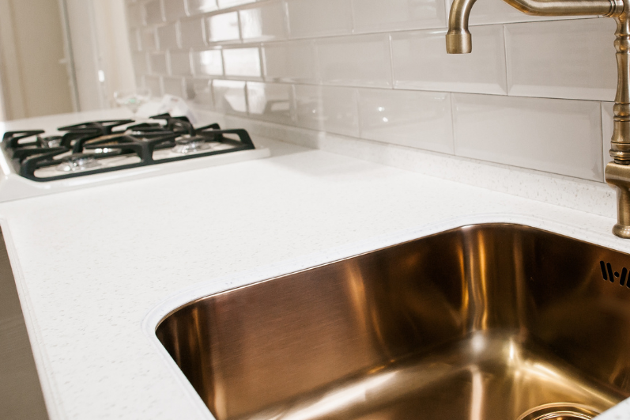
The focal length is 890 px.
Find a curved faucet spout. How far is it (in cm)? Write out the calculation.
Position in the image: (514, 1)
Edges: (450, 13), (615, 0)
Size in the image = sqrt((615 - 450)^2 + (13 - 0)^2) = 166 px
Real size ≈ 16.4 cm
Distance from the camera = focal length * real size / size in the image = 890 * 16.4 / 166 = 87.9 cm
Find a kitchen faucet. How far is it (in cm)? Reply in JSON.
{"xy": [627, 108], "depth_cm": 94.8}
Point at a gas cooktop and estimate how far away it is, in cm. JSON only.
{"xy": [109, 153], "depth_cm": 161.7}
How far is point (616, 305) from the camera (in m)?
0.99
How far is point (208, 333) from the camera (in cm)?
94.0
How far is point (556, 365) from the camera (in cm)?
104.3
